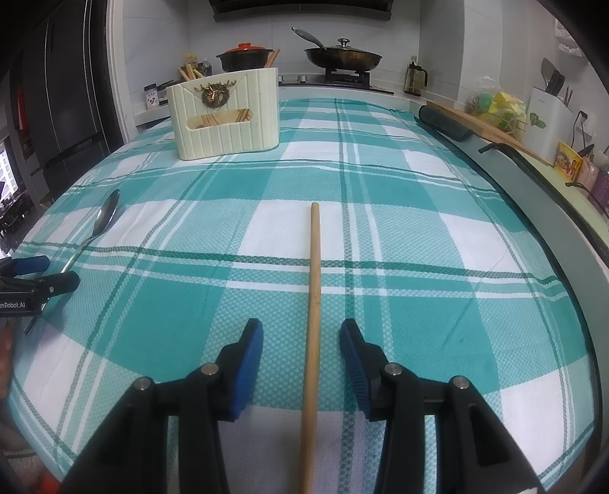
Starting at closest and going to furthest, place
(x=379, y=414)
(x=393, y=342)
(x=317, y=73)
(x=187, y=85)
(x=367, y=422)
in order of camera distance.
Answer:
1. (x=379, y=414)
2. (x=367, y=422)
3. (x=393, y=342)
4. (x=187, y=85)
5. (x=317, y=73)

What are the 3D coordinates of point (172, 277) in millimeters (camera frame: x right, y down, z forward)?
(-90, 10, 148)

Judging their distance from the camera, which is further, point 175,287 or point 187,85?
point 187,85

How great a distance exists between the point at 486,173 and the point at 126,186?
57.9 cm

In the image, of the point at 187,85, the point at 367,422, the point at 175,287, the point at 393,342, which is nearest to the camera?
the point at 367,422

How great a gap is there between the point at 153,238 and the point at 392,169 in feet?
0.926

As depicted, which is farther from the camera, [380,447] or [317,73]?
[317,73]

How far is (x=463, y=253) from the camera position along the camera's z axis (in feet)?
0.534

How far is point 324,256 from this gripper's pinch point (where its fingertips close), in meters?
0.055

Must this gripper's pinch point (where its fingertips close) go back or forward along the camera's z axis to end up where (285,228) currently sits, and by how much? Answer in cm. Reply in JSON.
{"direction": "forward", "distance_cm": 5.4}

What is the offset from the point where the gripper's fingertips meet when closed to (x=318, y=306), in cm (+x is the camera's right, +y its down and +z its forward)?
(0.9, -1.2, 0.2)

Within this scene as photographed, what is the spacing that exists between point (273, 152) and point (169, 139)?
30.3cm

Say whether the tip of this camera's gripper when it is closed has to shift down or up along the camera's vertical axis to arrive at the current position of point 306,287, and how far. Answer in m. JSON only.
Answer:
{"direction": "up", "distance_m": 0.022}

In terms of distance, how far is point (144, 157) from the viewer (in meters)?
0.343

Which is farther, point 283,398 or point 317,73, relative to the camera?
point 317,73

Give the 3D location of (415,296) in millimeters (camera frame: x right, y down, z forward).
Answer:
(74, 22, 137)

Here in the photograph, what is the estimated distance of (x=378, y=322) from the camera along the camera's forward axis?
12.6cm

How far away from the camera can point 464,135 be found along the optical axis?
305 mm

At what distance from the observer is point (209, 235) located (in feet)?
0.582

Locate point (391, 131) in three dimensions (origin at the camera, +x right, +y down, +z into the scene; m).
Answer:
(0.186, -0.269, 0.398)

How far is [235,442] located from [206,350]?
53mm

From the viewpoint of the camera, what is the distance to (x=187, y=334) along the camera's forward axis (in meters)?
0.119

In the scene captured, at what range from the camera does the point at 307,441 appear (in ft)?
0.270

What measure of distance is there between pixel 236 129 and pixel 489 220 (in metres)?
0.340

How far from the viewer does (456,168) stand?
0.296 m

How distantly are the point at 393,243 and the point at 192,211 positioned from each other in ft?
0.598

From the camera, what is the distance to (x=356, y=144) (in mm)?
326
